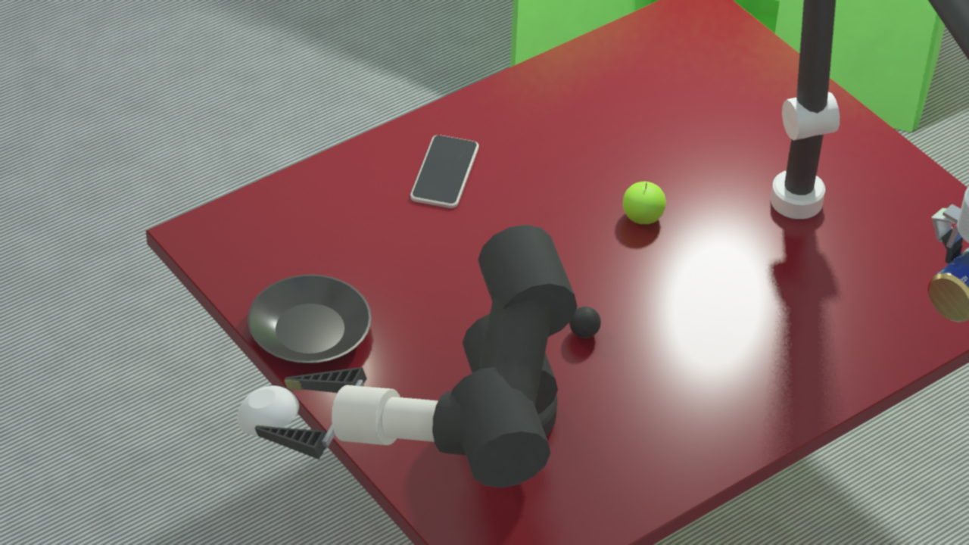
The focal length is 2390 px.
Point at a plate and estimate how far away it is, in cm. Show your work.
Pixel: (309, 318)
Endpoints: (247, 318), (370, 318)
Apparent span = 370 - 247 = 123 px
Actual span ≈ 16.4 cm
Depth = focal length × actual span / apparent span = 2390 × 16.4 / 123 = 318.7 cm
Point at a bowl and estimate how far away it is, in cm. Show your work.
Pixel: (267, 409)
Endpoints: (237, 417), (297, 400)
Apparent span = √((297 - 237)² + (417 - 400)²) = 62 px
Actual span ≈ 7.8 cm
Depth = focal length × actual span / apparent span = 2390 × 7.8 / 62 = 300.7 cm
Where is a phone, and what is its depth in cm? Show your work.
Pixel: (444, 171)
Endpoints: (422, 163), (466, 179)
Apparent span = √((466 - 422)² + (179 - 163)²) = 47 px
Actual span ≈ 7.0 cm
Depth = focal length × actual span / apparent span = 2390 × 7.0 / 47 = 356.0 cm
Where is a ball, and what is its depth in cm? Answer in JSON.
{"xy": [585, 322], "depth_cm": 317.7}
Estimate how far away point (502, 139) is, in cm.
348.8
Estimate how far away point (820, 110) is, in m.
3.27
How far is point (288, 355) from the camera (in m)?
3.15
